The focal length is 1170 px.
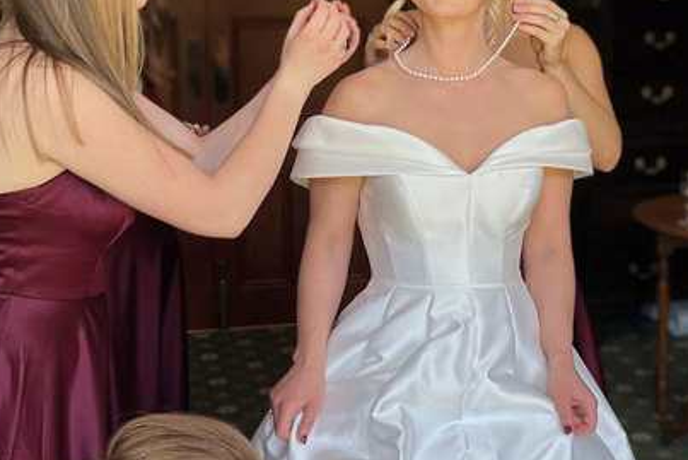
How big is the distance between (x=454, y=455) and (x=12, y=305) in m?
0.77

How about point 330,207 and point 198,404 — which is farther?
point 198,404

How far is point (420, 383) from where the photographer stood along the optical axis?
6.78 feet

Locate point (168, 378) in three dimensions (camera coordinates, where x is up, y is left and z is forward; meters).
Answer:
(-0.37, 0.44, 2.97)

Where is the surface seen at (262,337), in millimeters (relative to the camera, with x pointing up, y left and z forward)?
(-397, 301, 4360)

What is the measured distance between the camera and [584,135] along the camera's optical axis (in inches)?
86.6

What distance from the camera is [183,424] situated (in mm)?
1326

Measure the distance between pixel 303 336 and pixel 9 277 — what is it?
533mm

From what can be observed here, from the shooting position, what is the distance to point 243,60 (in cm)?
551

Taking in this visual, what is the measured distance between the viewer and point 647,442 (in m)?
4.02

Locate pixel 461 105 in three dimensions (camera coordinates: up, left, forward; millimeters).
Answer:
(234, -221, 2181)

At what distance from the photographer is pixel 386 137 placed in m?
2.09

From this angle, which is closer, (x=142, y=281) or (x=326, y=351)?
(x=326, y=351)

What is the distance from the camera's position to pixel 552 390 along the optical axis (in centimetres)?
210

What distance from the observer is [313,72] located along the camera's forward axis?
1.87m

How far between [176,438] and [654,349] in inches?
164

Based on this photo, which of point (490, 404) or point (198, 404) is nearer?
point (490, 404)

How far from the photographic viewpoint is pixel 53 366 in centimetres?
193

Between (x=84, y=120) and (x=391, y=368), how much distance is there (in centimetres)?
72

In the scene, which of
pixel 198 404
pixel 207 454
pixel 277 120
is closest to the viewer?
pixel 207 454

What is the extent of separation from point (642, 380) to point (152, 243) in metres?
2.53

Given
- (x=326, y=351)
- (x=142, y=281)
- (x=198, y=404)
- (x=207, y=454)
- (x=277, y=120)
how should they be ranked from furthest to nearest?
(x=198, y=404) → (x=142, y=281) → (x=326, y=351) → (x=277, y=120) → (x=207, y=454)

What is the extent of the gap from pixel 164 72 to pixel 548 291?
174cm
